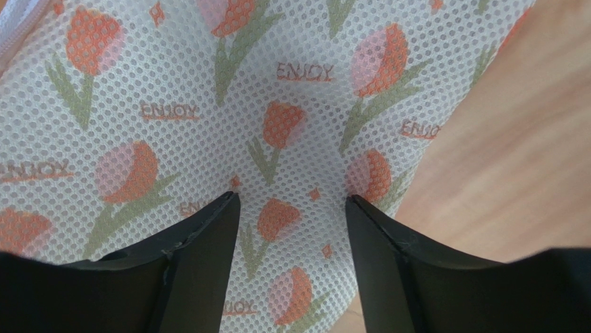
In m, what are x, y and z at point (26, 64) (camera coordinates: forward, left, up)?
(0.130, 0.117, 0.044)

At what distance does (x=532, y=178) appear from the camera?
0.502 ft

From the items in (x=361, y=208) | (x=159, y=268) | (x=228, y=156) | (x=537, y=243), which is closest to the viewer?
(x=159, y=268)

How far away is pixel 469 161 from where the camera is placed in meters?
0.152

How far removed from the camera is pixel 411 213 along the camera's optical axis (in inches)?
6.34

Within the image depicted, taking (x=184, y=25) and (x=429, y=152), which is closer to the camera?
(x=184, y=25)

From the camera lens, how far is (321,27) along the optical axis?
130 millimetres

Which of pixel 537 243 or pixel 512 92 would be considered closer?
pixel 512 92

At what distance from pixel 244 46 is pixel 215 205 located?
0.069 m

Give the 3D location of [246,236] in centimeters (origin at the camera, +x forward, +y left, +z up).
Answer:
(14.9, 2.4, -3.4)

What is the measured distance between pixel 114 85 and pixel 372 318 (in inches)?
5.51

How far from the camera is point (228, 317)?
156 millimetres

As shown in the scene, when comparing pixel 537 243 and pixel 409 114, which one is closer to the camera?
pixel 409 114

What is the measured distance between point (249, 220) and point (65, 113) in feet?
0.319

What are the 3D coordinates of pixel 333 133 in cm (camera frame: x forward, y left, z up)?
(13.9, -1.7, 1.5)

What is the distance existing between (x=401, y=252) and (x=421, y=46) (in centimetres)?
9.6

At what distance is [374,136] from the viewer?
0.455 ft

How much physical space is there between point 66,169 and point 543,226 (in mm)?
240

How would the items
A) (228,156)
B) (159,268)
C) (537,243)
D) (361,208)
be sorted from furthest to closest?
(537,243) → (228,156) → (361,208) → (159,268)

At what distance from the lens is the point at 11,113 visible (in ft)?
0.437

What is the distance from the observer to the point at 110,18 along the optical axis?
0.127 metres

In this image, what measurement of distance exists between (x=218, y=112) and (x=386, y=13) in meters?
0.084

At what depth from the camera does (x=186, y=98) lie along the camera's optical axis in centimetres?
13.5
